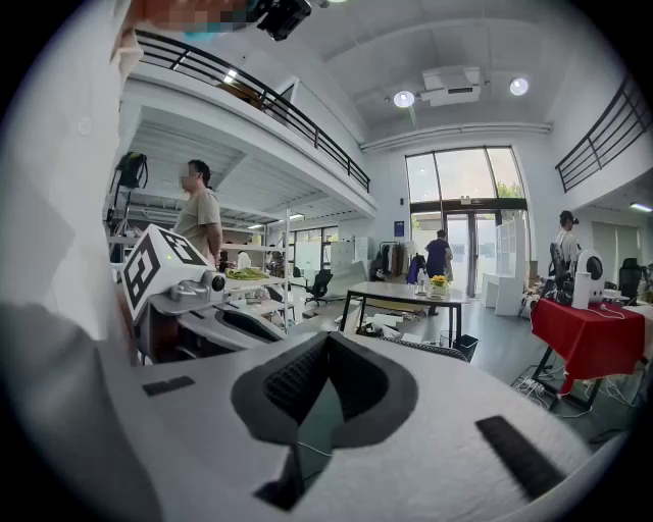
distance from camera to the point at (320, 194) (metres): 3.60
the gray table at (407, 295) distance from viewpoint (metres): 1.32
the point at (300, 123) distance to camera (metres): 2.39
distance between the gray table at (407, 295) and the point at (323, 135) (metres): 3.46
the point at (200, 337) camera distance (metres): 0.09
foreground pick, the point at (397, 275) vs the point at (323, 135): point at (323, 135)
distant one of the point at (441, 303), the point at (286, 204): point at (286, 204)
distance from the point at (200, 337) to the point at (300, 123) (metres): 3.51
